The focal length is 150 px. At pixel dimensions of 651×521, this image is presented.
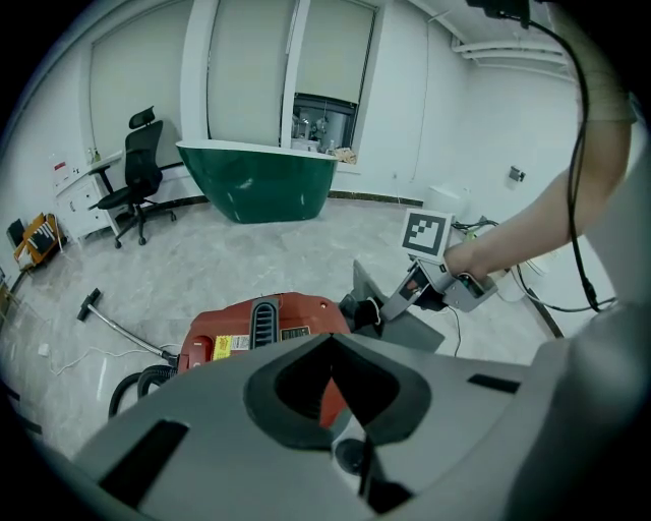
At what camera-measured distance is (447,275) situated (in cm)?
17.0

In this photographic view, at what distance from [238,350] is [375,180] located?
7.127ft

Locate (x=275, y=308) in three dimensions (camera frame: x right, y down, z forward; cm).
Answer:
(-6.6, 6.2, 18.1)

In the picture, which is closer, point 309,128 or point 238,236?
point 238,236

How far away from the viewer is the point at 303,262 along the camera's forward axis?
3.047 ft

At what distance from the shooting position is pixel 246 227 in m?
1.131

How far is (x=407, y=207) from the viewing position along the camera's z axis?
2.105 m

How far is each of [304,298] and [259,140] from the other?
186.1 centimetres

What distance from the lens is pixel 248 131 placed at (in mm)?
1231

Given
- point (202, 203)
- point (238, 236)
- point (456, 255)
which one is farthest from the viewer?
point (202, 203)

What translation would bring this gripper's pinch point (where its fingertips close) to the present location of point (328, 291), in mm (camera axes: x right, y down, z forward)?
(-11, 116, 683)

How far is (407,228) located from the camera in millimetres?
208

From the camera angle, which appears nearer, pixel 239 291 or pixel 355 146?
pixel 239 291

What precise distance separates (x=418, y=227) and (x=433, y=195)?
1.882 m

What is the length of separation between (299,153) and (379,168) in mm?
1053

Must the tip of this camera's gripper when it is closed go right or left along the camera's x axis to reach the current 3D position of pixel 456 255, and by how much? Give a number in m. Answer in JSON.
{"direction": "right", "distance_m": 0.161}

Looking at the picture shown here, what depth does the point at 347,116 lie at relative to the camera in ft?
4.620

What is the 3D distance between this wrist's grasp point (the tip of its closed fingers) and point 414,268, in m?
0.165

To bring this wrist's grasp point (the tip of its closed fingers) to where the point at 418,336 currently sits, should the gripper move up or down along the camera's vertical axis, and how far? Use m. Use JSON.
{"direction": "down", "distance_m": 0.081}

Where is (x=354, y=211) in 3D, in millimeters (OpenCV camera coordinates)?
(286, -531, 1635)

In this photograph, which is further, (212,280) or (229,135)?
(229,135)

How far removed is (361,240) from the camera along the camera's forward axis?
120.5 centimetres

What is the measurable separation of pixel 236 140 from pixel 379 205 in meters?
1.887

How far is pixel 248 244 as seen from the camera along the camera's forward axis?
97.5 cm

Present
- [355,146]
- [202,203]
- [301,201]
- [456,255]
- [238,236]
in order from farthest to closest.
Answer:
[355,146], [202,203], [301,201], [238,236], [456,255]

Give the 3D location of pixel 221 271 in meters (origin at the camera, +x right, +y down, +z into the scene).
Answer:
(-0.615, 0.069, 0.776)

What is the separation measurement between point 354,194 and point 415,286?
6.276 feet
